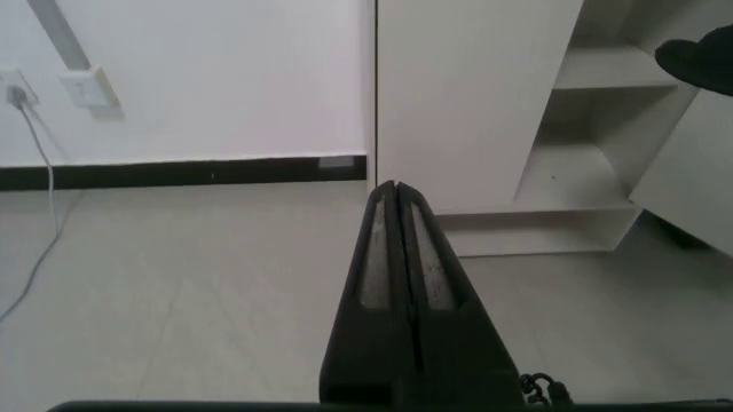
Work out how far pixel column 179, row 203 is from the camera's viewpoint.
30.6 in
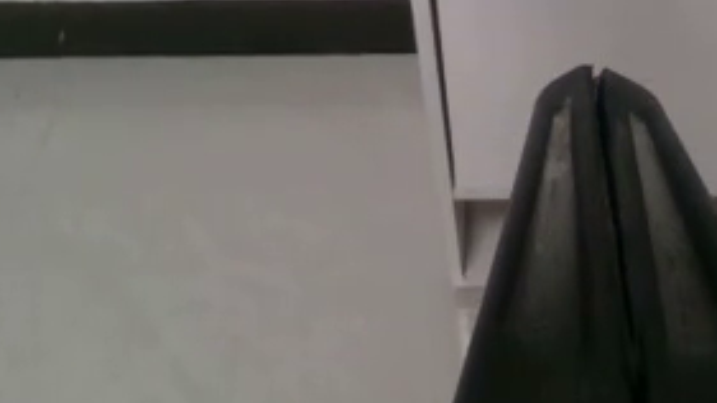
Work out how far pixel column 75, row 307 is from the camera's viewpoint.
24.8 in
